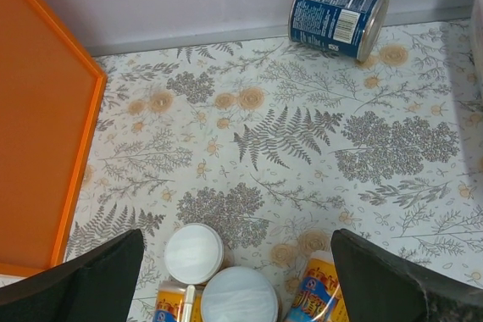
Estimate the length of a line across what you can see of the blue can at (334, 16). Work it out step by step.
Physical span ≈ 11.9 cm
Edges: (293, 4), (379, 30)
Apparent span = √((379 − 293)² + (30 − 4)²) = 90 px
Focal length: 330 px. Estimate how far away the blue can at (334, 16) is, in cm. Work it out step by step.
Distance = focal length × physical span ÷ apparent span = 330 × 11.9 ÷ 90 = 43.6 cm
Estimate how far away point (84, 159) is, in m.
0.515
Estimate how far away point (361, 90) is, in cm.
47.0
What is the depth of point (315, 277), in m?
0.339
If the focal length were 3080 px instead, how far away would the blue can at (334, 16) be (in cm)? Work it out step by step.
Distance = focal length × physical span ÷ apparent span = 3080 × 11.9 ÷ 90 = 407.2 cm
